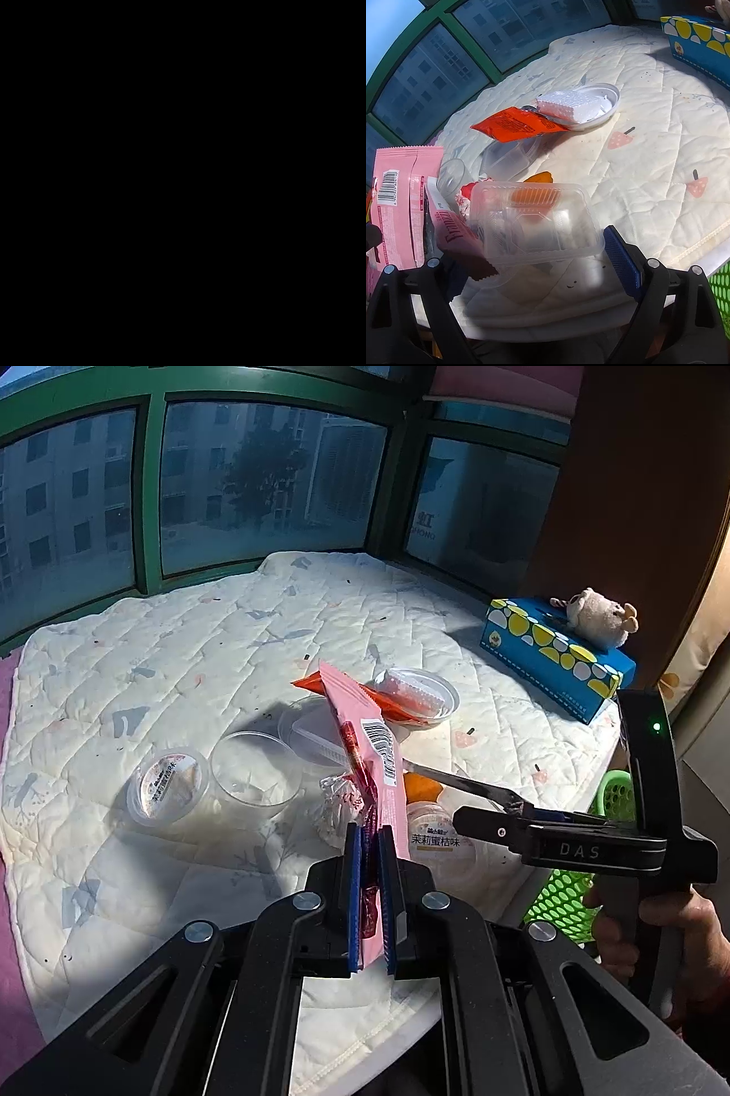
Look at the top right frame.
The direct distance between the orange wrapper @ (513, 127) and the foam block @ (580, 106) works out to 72 mm.
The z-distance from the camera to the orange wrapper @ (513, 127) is 166 mm.
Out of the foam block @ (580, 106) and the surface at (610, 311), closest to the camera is the surface at (610, 311).
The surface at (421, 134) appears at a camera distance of 676 mm.
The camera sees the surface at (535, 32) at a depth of 488 mm.
